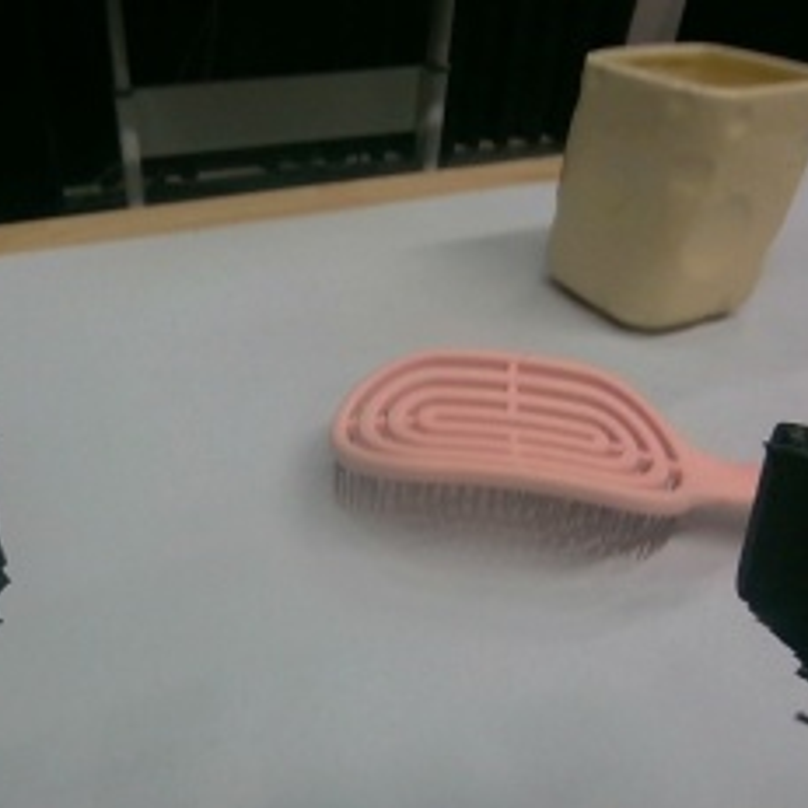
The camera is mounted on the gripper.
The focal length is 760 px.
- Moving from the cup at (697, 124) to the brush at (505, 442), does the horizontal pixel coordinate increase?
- no
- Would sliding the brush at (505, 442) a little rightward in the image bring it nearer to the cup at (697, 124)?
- yes
